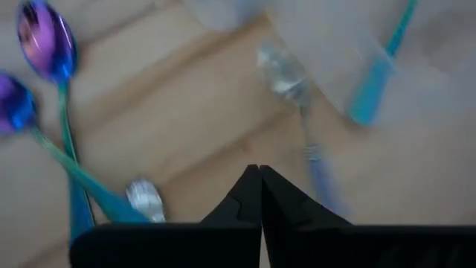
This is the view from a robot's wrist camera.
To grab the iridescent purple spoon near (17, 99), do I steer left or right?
Left

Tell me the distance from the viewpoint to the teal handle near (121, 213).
0.162 m

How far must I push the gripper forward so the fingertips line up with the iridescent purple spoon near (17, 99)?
0.086 m

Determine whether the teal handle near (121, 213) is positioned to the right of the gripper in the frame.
No

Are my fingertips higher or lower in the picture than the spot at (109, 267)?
Higher

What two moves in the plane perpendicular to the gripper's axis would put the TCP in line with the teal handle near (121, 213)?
Left by 0.090 m; down by 0.049 m

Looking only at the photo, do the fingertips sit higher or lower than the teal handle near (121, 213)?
Higher

